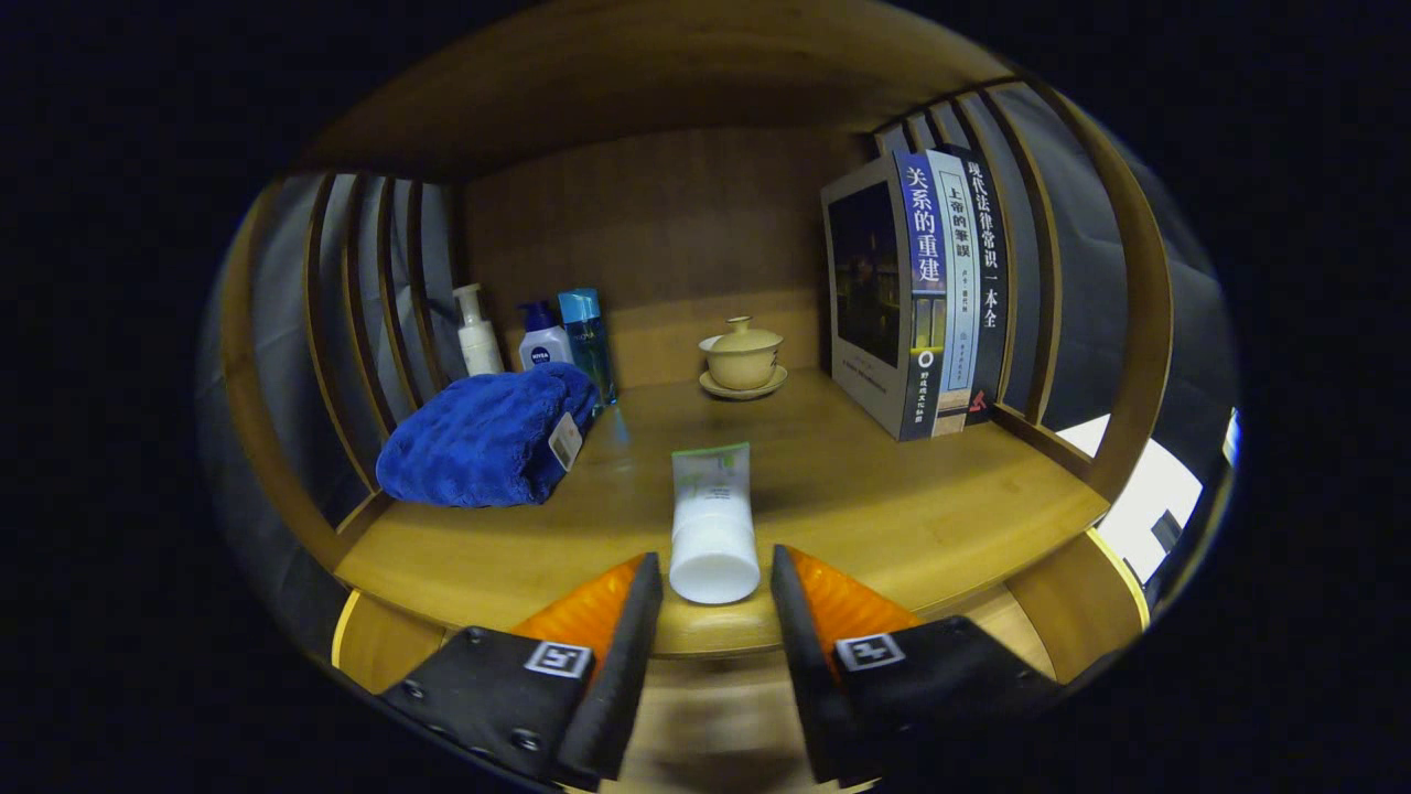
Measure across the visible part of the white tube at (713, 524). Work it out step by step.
True span ≈ 3.8 cm
Edges: (672, 528), (753, 522)
Span in pixels = √((753 − 672)² + (528 − 522)²) = 81 px
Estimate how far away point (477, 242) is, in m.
0.339
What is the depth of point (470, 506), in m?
0.221
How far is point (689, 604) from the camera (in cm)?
15.5
